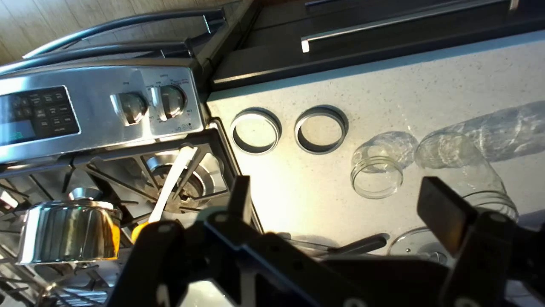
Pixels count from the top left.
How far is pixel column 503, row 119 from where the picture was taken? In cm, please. ~50.3 centimeters.
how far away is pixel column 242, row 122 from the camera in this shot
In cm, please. ~54.0 centimeters.
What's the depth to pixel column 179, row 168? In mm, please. ~560 millimeters.
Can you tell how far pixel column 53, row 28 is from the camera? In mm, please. ~1400 millimeters.
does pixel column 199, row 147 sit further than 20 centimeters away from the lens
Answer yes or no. Yes.
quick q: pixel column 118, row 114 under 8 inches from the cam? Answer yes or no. No.
